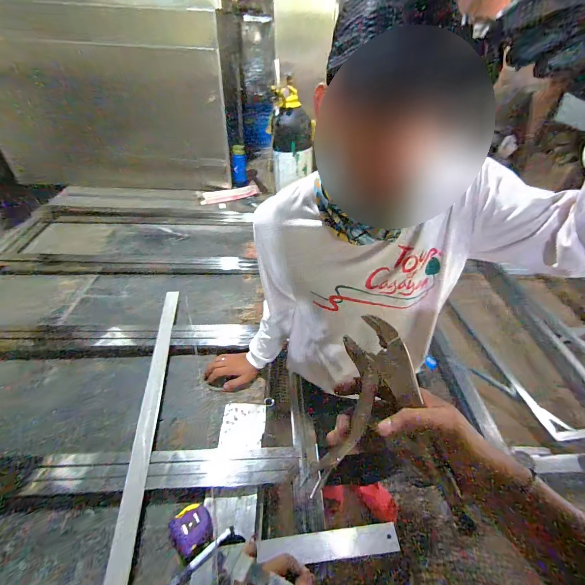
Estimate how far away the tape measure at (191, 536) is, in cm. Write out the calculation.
Edges: (173, 547), (209, 513)
Physical size ≈ 9.7 cm
Apparent size = sqrt((209 - 173)^2 + (547 - 513)^2) = 50 px
Focal length ≈ 310 px
Depth = focal length * physical size / apparent size = 310 * 9.7 / 50 = 60.1 cm
